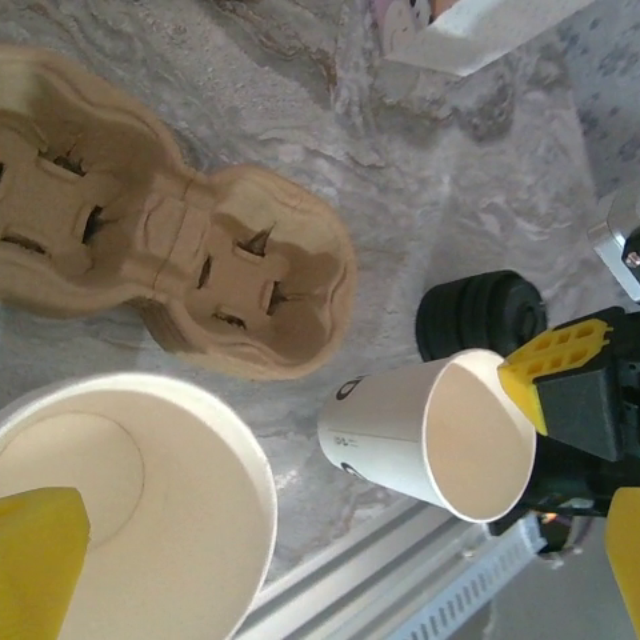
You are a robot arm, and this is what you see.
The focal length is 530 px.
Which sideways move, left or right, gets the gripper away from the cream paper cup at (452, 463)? left
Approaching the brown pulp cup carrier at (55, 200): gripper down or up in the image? up
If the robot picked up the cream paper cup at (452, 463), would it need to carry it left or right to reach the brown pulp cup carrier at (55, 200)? left
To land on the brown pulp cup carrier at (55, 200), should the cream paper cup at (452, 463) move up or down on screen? up
